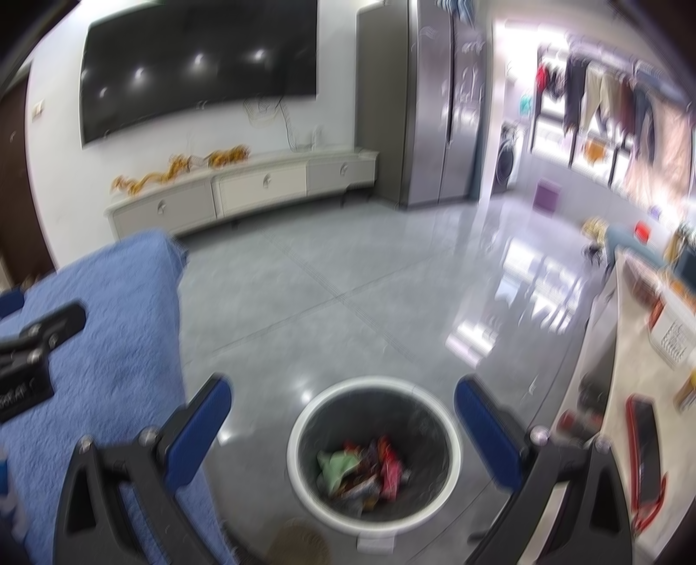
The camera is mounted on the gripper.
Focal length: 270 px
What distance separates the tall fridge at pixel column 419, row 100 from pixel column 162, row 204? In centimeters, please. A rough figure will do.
165 centimeters

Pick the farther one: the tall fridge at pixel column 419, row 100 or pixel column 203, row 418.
the tall fridge at pixel column 419, row 100

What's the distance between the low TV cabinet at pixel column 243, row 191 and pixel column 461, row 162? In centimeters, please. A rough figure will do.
171 centimeters

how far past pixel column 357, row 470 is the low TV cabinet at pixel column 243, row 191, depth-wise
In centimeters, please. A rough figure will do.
96 centimeters

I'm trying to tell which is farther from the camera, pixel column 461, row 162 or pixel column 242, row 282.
pixel column 461, row 162

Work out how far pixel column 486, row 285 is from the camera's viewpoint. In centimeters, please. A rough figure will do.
112 centimeters

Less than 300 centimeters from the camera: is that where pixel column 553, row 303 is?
yes

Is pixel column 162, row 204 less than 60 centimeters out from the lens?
no

